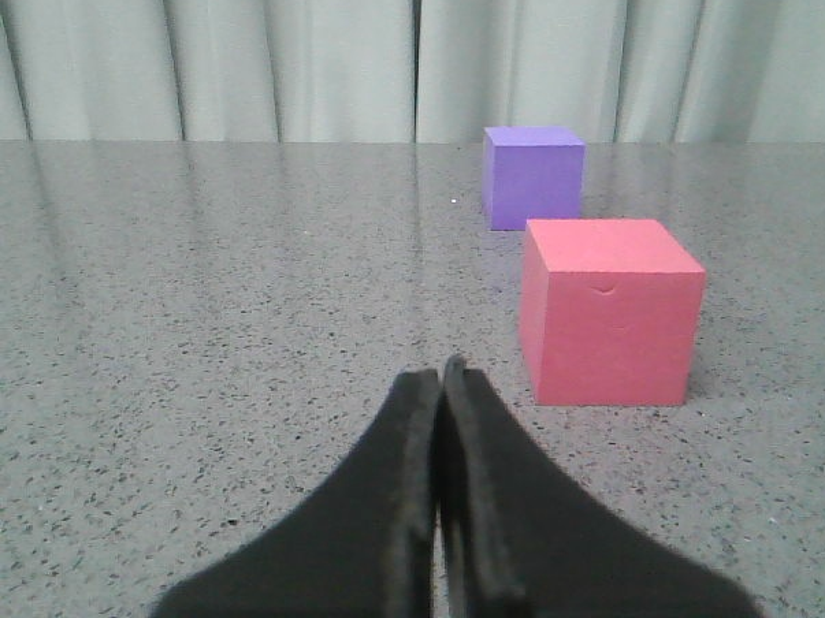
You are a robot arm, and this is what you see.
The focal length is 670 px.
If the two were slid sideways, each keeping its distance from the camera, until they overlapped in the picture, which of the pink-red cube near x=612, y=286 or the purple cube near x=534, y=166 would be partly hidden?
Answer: The purple cube.
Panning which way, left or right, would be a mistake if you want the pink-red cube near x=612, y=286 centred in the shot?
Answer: Left.
